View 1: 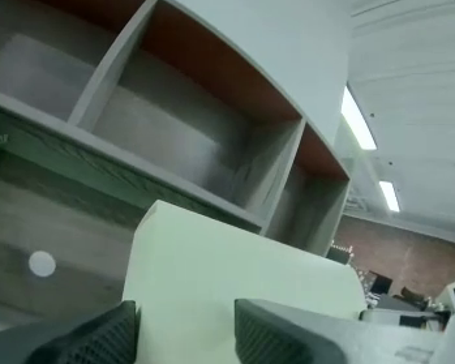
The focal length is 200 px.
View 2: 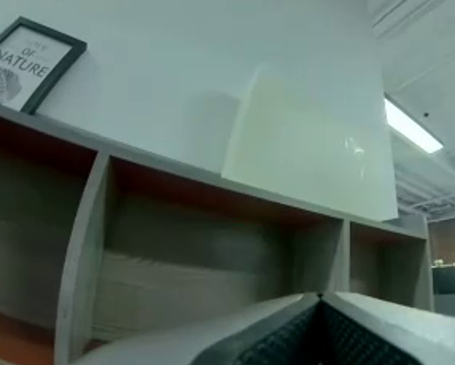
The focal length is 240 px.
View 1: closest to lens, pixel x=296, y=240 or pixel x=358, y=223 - Pixel x=296, y=240
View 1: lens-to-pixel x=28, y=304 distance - 0.197 m
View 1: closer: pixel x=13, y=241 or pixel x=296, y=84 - Pixel x=13, y=241
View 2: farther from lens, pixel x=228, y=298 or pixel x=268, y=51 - Pixel x=268, y=51
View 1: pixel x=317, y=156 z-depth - 0.478 m
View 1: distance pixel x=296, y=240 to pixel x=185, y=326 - 0.509 m
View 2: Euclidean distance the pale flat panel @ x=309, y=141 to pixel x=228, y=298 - 0.362 m
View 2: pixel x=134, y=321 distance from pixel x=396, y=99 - 2.509 m
